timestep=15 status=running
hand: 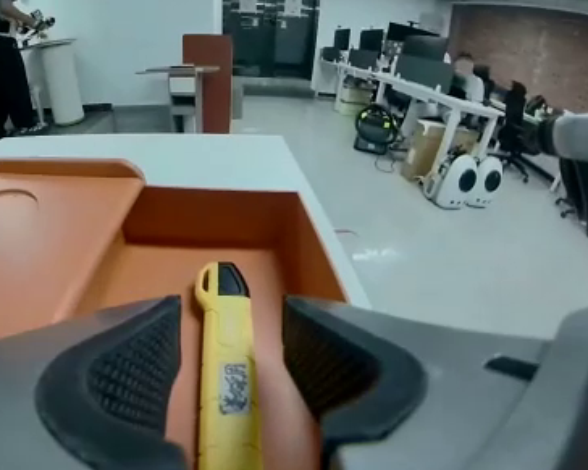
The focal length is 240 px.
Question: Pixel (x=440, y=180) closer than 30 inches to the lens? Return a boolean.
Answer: False

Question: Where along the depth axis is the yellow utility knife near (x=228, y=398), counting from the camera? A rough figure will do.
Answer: Approximately 4 inches

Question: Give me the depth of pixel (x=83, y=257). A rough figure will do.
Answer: Approximately 3 inches

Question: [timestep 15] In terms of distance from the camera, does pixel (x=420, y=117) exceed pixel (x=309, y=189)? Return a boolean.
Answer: True

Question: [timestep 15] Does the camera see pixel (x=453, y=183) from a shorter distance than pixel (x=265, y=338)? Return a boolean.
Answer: False

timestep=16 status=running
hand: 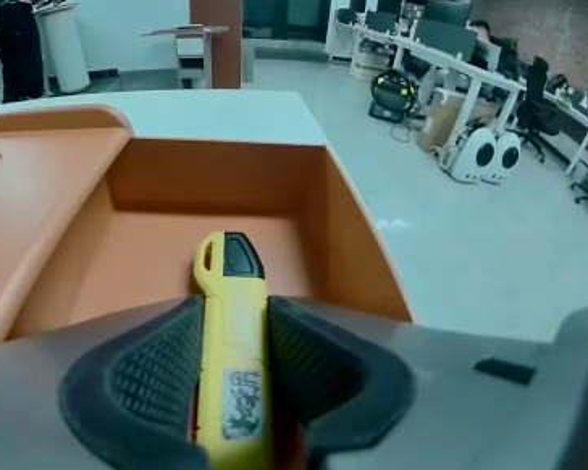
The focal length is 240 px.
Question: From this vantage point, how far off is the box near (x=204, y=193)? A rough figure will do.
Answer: Approximately 6 inches

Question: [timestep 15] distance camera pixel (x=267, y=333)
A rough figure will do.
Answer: Approximately 7 inches

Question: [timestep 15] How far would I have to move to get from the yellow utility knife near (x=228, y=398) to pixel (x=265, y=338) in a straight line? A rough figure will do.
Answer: Approximately 2 inches

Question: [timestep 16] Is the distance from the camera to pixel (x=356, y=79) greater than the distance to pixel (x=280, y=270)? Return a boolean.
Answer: True

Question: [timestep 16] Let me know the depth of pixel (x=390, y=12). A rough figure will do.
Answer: Approximately 87 inches

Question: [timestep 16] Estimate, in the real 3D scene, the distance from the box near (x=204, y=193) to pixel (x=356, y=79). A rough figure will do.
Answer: Approximately 157 inches

